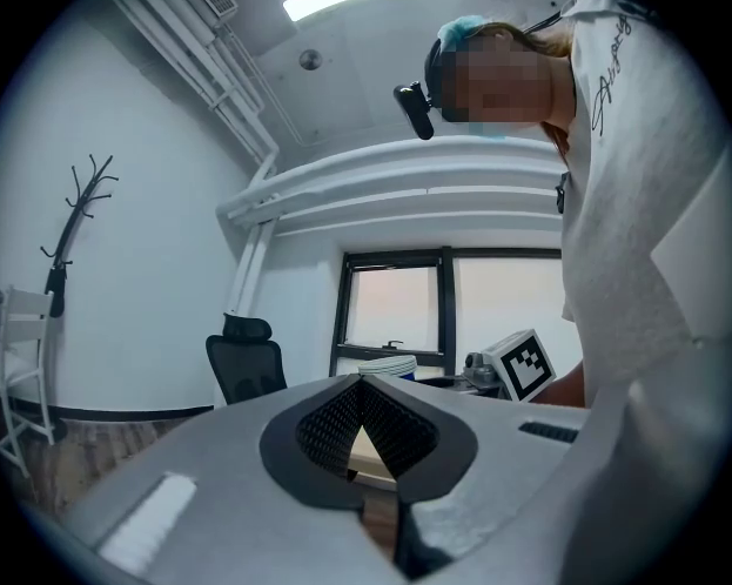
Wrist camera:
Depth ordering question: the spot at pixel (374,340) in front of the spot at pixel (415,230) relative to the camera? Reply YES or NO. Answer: NO
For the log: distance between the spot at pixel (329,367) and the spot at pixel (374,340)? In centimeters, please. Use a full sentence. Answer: Measured point to point, the spot at pixel (329,367) and the spot at pixel (374,340) are 43 cm apart.
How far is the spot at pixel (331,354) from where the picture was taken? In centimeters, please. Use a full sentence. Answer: The spot at pixel (331,354) lies at roughly 143 cm from the camera.
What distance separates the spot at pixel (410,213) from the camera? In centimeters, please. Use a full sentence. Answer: From the lens, the spot at pixel (410,213) is about 130 cm away.
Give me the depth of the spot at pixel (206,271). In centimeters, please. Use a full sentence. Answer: The image puts the spot at pixel (206,271) at a depth of 131 cm.
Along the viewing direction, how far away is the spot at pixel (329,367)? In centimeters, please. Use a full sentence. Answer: The spot at pixel (329,367) sits 140 cm from the camera.
